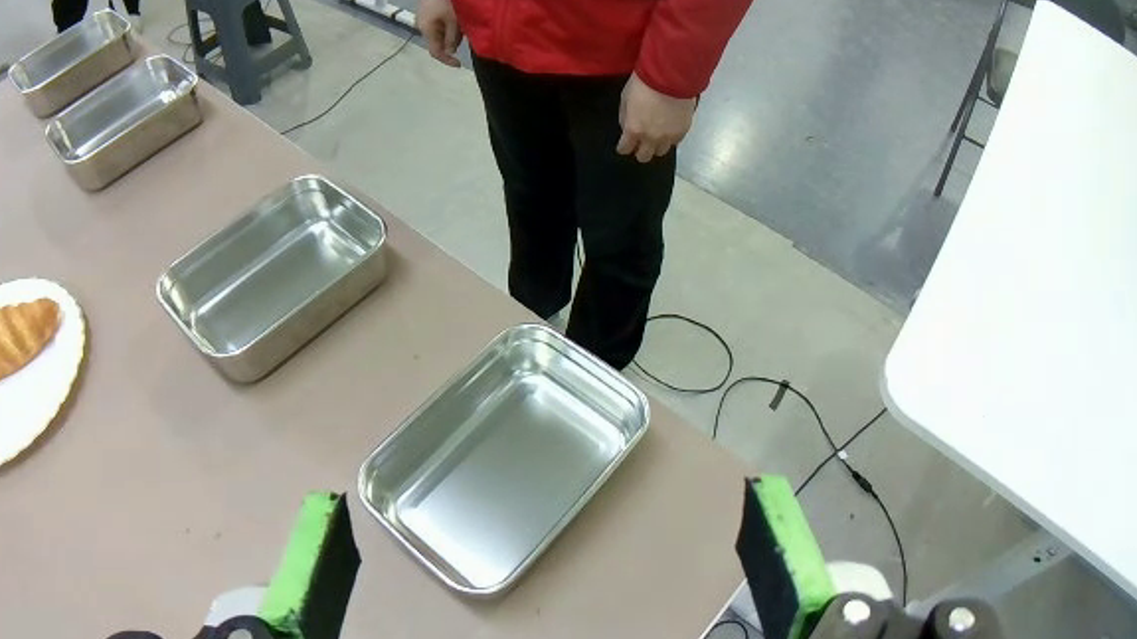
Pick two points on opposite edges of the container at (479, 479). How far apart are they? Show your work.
True size ≈ 18.6 cm
Edges: (413, 552), (591, 356)
Size in the image = √((591 − 413)² + (552 − 356)²) = 265 px
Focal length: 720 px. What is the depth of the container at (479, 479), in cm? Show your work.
Depth = focal length × true size ÷ size in the image = 720 × 18.6 ÷ 265 = 50.5 cm
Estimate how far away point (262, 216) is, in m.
0.61
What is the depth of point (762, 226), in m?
1.84
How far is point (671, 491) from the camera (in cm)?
49.6
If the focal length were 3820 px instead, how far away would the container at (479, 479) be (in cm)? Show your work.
Depth = focal length × true size ÷ size in the image = 3820 × 18.6 ÷ 265 = 268.1 cm
